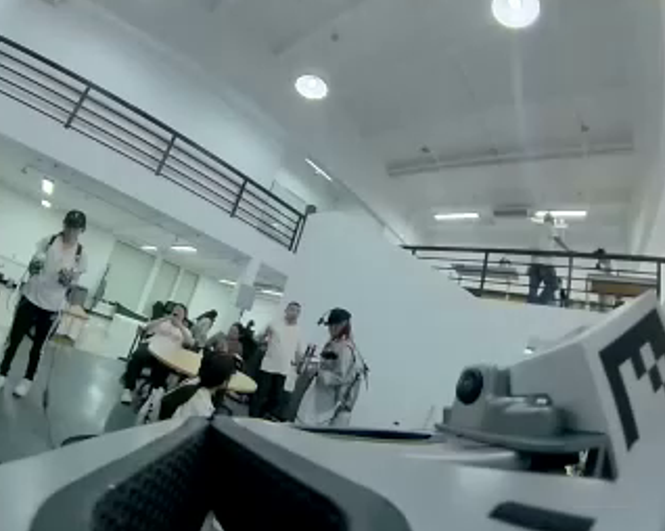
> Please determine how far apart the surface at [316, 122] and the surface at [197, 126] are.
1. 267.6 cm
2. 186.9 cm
1. 267.6 cm
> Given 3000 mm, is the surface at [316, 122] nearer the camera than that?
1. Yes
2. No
2. No
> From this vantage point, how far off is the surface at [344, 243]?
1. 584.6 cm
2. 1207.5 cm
1. 584.6 cm
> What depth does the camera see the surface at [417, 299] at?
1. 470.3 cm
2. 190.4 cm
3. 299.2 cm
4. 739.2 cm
1. 470.3 cm
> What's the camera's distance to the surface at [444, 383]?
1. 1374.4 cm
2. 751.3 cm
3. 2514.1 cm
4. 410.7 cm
4. 410.7 cm
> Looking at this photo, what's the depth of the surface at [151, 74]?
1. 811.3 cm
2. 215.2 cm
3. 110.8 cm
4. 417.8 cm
4. 417.8 cm
